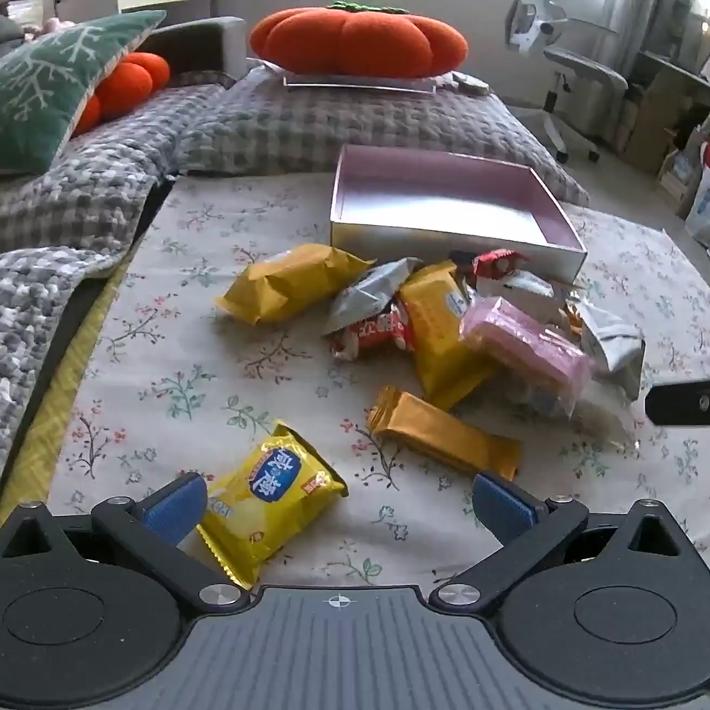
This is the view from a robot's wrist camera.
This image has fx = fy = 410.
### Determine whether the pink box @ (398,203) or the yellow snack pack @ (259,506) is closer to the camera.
The yellow snack pack

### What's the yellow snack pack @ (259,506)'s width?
0.048 metres

